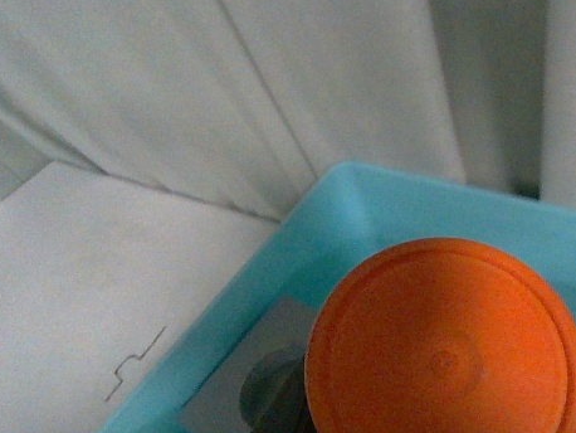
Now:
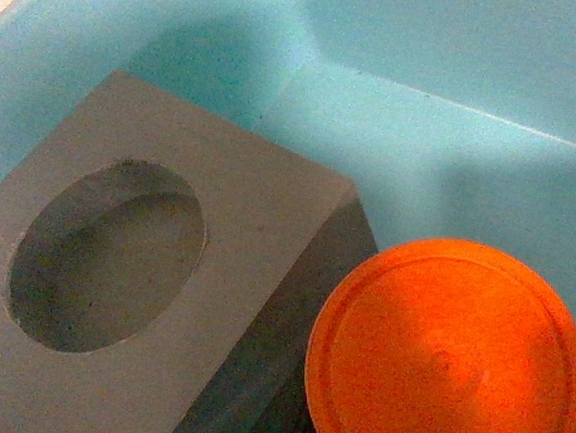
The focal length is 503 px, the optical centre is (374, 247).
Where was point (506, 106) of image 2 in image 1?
hidden
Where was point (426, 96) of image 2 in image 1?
hidden
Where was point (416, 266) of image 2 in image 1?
moved
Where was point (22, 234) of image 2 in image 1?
[236, 382]
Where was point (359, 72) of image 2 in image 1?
hidden
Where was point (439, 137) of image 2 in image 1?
hidden
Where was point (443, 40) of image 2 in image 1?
hidden
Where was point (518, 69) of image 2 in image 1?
hidden
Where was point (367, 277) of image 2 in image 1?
moved
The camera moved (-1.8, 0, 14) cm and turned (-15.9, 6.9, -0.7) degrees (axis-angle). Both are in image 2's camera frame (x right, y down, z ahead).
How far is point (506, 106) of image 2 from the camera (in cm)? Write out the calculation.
Same point in image 1: hidden, so can't triangulate
Depth by eye ≈ 21.1 cm
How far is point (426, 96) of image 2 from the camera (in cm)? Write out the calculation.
Same point in image 1: hidden, so can't triangulate
Depth by eye ≈ 22.9 cm
